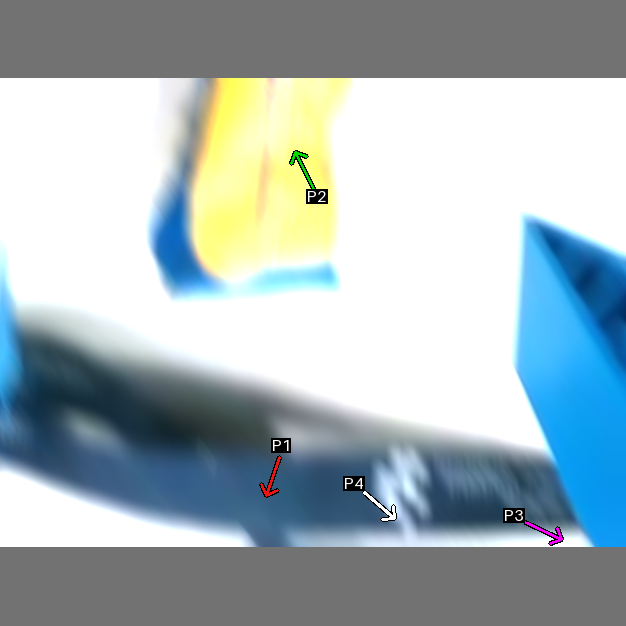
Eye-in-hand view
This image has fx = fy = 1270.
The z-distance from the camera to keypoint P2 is 23.7 cm.
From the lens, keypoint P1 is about 28.8 cm away.
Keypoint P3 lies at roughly 32.1 cm from the camera.
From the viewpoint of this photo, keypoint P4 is 29.5 cm away.
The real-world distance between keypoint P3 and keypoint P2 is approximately 13.6 cm.
